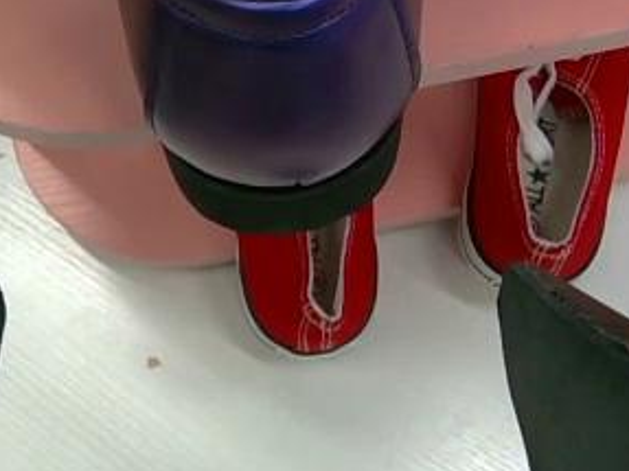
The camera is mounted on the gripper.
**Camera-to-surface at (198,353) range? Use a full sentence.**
The surface at (198,353) sits 443 millimetres from the camera.

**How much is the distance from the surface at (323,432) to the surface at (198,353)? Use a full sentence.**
The distance separating the surface at (323,432) and the surface at (198,353) is roughly 74 millimetres.

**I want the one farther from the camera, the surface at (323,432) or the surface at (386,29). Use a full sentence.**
Of the surface at (323,432) and the surface at (386,29), the one farther from the camera is the surface at (323,432).

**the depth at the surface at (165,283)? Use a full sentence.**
The surface at (165,283) has a depth from the camera of 453 millimetres.

